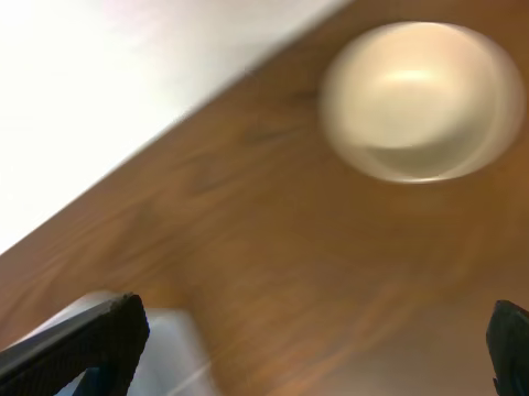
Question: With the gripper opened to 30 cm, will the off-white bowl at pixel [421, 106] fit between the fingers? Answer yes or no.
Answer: Yes.

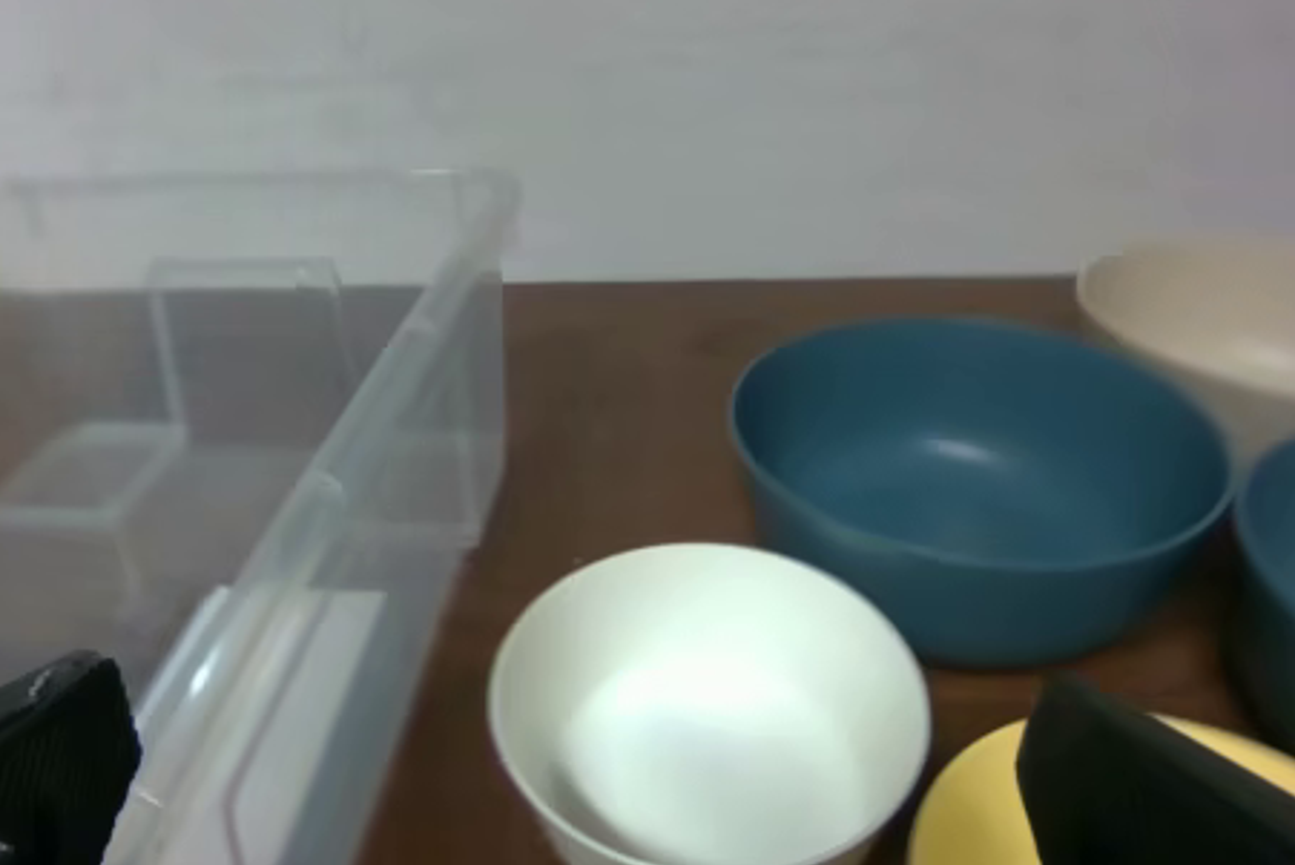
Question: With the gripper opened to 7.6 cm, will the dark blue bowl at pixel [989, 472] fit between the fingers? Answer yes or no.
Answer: No.

